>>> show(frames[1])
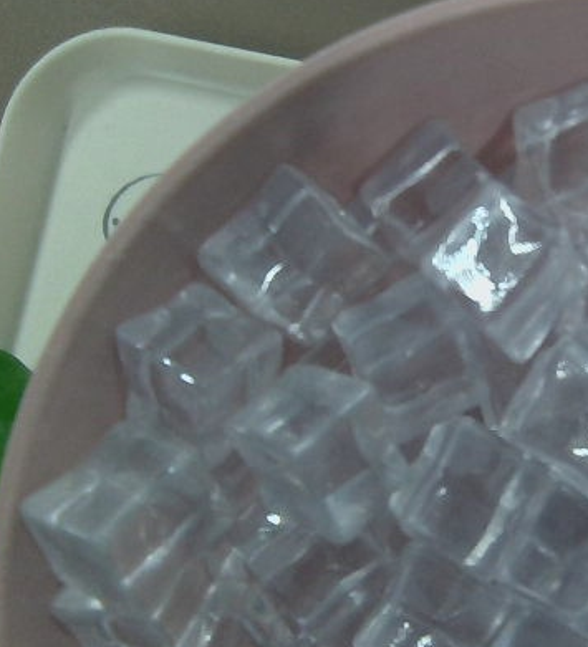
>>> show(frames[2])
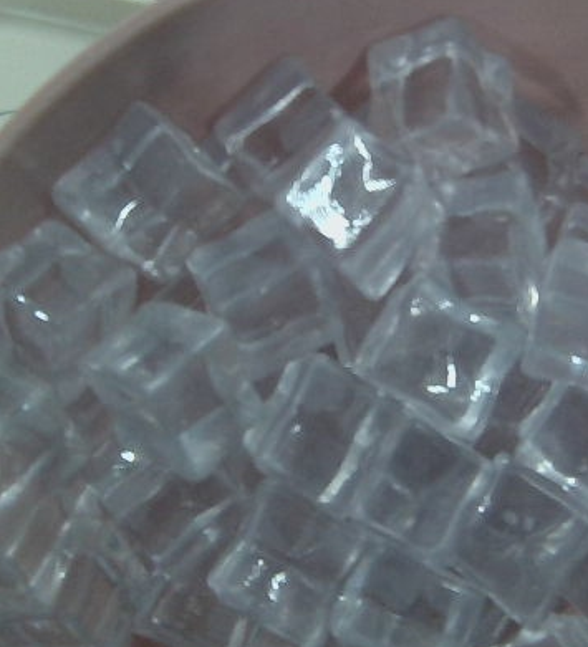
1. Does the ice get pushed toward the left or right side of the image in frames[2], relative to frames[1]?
Left.
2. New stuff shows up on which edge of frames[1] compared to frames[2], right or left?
Left.
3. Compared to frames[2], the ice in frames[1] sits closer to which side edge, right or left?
Right.
